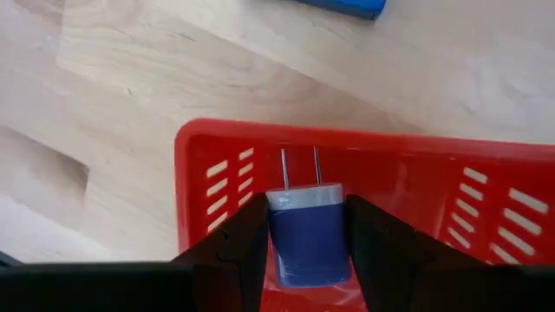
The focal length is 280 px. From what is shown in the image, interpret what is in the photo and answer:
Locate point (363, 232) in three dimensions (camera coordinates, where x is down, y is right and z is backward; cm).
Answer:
(2.3, 2.5, -8.4)

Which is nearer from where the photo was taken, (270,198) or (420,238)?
(420,238)

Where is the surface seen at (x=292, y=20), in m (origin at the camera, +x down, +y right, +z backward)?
(-0.059, 0.006, -0.121)

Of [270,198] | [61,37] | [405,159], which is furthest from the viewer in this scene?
[61,37]

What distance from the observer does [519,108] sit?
0.374 ft

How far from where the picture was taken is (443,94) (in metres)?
0.12

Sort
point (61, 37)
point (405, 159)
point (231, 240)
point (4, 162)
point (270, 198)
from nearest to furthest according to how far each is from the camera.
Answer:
point (231, 240) < point (270, 198) < point (405, 159) < point (61, 37) < point (4, 162)

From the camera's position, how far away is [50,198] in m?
0.17

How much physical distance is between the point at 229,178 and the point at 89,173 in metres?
0.10

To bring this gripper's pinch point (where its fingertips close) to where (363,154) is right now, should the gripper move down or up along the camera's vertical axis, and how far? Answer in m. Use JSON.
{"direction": "up", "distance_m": 0.020}

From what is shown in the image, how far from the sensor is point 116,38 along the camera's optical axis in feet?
0.45

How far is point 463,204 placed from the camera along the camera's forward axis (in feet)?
0.40

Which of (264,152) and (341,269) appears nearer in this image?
(341,269)

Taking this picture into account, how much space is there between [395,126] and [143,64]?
124 millimetres

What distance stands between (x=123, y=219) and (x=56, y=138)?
0.195 feet

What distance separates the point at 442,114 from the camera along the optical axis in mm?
120

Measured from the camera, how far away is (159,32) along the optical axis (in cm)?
13.3

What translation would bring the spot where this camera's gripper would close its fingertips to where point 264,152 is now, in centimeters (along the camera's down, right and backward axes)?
(-2.1, -1.7, -2.1)

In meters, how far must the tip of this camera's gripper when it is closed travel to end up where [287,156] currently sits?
0.03

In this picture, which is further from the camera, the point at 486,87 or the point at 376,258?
the point at 486,87

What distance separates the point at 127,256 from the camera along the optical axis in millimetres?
171

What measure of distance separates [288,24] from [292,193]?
75 millimetres

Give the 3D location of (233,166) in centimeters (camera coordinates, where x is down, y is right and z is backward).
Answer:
(0.4, -1.8, -11.1)

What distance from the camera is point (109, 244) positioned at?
0.17m

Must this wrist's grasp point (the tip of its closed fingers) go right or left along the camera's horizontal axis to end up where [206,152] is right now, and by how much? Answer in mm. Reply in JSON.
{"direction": "left", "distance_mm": 34}

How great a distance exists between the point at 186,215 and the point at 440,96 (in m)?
0.11

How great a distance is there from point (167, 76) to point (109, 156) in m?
0.06
